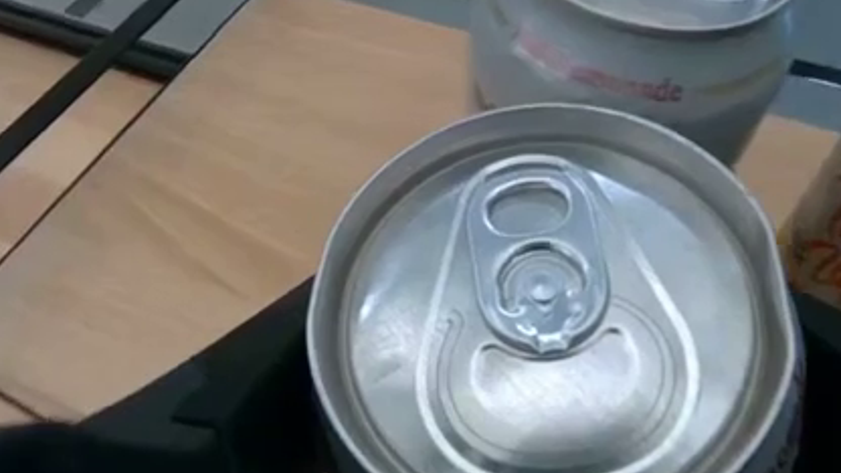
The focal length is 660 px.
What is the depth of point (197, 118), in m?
0.26
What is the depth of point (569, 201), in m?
0.09
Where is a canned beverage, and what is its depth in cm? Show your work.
Location: (558, 368)
Edge pixels: (308, 336), (797, 336)
Size in the image = 797 - 308 = 489 px
True size ≈ 5.7 cm
Distance = focal length × true size / size in the image = 660 × 5.7 / 489 = 7.7 cm
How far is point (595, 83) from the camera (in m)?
0.12
